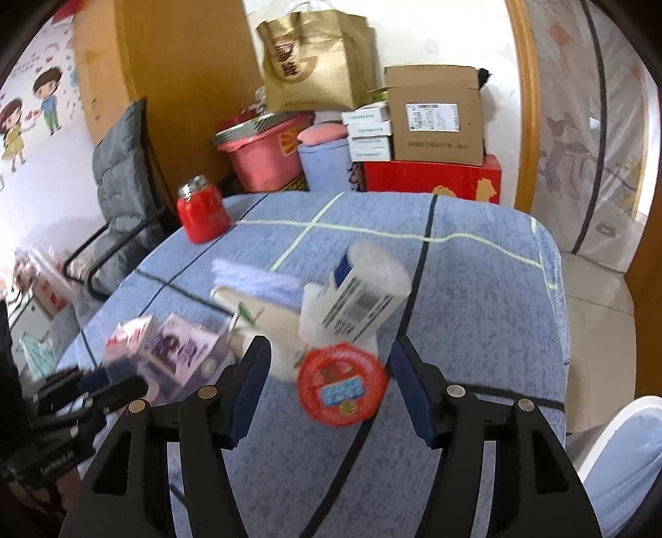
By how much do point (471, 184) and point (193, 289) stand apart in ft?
2.199

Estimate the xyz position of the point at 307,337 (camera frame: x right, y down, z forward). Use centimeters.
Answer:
(-1.5, 3.9, 16.7)

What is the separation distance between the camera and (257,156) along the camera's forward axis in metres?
0.699

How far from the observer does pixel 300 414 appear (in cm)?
15.7

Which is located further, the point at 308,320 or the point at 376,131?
the point at 376,131

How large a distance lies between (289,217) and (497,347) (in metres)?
0.326

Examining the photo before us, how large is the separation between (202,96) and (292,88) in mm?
336

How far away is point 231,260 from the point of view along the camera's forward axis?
1.059 feet

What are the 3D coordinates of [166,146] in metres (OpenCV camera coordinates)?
(-0.487, -0.396, 0.576)

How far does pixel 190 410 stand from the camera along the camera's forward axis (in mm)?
62

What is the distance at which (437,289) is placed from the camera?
21.3cm

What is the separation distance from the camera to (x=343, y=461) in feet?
0.415

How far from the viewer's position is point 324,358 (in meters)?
0.138

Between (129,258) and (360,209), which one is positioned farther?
(129,258)

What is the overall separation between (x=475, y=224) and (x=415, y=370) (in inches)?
10.04

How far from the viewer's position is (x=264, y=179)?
756mm

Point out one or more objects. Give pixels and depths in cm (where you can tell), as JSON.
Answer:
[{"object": "white bin", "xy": [625, 451]}, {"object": "red round yogurt lid", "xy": [342, 385], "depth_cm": 12.6}, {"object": "grey-cushioned chair", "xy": [120, 174]}, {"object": "white milk carton", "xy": [364, 298], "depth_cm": 14.5}]

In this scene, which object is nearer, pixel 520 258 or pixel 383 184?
pixel 520 258
